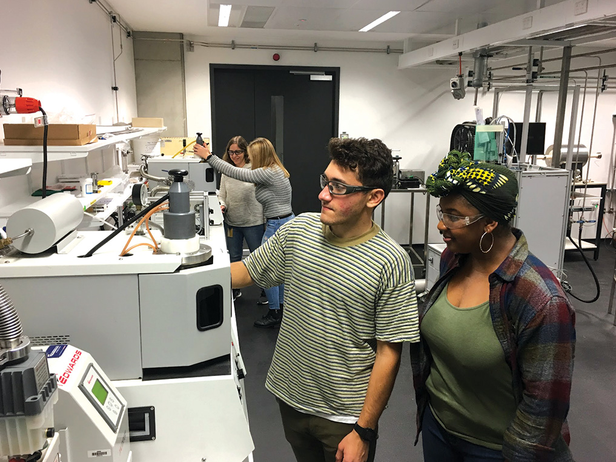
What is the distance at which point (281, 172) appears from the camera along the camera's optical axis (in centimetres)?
343

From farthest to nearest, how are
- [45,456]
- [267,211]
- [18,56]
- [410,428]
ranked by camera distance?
[267,211] > [410,428] > [18,56] > [45,456]

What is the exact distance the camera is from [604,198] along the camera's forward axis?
6.09 metres

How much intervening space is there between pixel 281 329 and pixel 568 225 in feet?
16.6

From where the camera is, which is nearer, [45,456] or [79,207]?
[45,456]

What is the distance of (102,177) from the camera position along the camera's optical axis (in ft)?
10.5

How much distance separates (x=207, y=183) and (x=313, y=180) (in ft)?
10.3

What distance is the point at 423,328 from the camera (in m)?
1.29

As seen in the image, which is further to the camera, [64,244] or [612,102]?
[612,102]

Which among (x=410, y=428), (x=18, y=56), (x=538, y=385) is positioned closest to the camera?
(x=538, y=385)

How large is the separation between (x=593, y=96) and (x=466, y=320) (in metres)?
6.63

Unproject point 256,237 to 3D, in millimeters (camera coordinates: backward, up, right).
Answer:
(-3867, -56, -429)

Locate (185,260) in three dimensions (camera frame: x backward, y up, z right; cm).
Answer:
(-110, -7, -29)

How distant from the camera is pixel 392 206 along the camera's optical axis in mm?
6171

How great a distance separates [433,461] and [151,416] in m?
0.80

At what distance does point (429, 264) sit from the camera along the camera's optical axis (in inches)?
164

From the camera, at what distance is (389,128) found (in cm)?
606

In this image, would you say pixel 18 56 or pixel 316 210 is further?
pixel 316 210

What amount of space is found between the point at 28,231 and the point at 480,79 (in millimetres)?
4105

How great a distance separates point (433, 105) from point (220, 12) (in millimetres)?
3156

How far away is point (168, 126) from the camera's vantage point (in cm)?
549

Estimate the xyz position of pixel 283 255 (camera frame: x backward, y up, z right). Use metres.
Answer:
(-1.41, -0.08, -0.08)

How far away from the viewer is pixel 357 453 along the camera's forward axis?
1205 millimetres
